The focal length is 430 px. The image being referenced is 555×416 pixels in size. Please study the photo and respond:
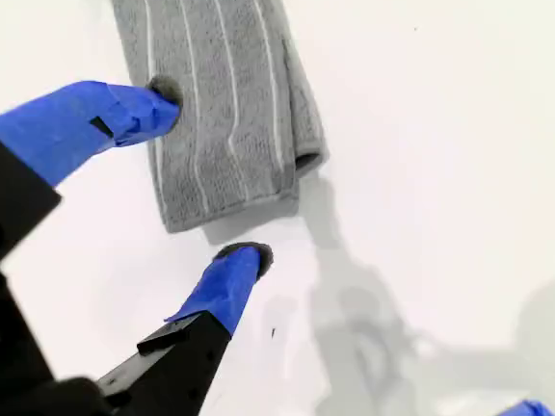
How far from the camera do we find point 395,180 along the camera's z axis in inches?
6.94

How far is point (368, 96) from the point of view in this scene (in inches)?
7.21

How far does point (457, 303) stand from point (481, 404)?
37mm

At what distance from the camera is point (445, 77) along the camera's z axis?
0.17m

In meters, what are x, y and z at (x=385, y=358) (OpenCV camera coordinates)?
(0.044, 0.061, 0.176)

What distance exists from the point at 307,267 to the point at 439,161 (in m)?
0.07

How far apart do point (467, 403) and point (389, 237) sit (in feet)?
0.22

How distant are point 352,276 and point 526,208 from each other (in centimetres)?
7.1

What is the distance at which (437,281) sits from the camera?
0.546 ft

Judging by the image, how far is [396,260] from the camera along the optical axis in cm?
17.5

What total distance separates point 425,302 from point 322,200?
0.06 m

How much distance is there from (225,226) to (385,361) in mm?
97

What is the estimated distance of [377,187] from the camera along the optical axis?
18.0 cm

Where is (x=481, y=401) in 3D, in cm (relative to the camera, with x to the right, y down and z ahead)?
(7.5, 7.1, 15.9)

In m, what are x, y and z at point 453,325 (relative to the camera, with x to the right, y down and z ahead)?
(0.066, 0.044, 0.163)

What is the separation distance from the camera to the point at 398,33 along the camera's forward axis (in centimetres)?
17.8

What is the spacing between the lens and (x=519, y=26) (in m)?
0.16

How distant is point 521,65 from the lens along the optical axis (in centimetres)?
15.8
